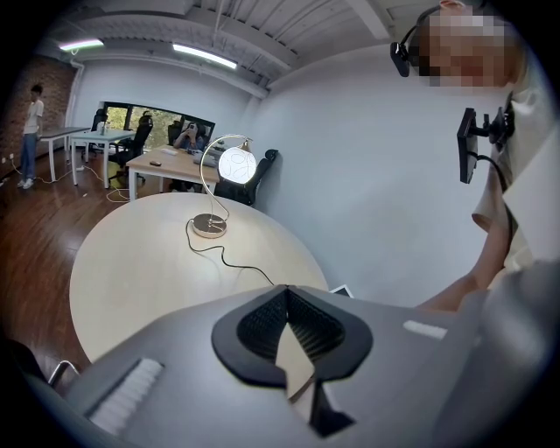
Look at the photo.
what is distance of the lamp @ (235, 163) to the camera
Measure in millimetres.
That's 394 millimetres.
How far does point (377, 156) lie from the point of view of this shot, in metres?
It's about 0.723 metres away.
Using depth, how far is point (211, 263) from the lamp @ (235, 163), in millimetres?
344 millimetres or so.
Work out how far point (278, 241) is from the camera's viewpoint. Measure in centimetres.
Somewhere near 69.7 centimetres.
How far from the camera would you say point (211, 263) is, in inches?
Maybe 16.0 inches.
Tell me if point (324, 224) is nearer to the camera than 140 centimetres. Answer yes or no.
yes
